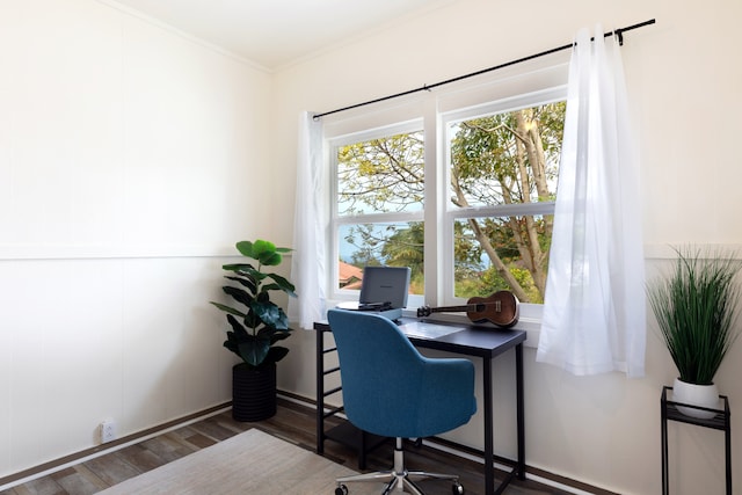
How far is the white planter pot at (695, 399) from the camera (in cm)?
157.7
